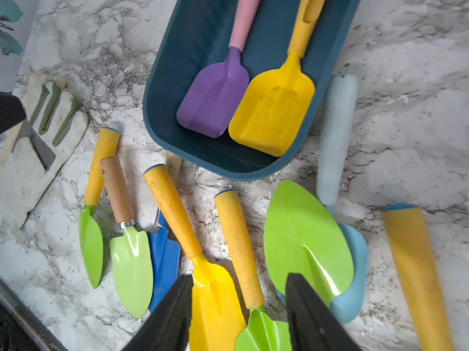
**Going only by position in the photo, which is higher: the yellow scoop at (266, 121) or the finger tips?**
the yellow scoop at (266, 121)

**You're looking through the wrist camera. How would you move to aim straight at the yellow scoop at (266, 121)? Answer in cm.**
right 3.2 and up 3.4

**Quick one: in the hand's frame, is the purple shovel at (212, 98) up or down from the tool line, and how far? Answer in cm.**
up 4.9

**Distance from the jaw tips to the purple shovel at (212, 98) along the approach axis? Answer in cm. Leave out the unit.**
19.0

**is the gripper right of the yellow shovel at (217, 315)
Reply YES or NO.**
YES

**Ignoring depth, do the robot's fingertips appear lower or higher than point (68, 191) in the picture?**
lower

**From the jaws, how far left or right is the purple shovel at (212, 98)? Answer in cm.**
left 2.7

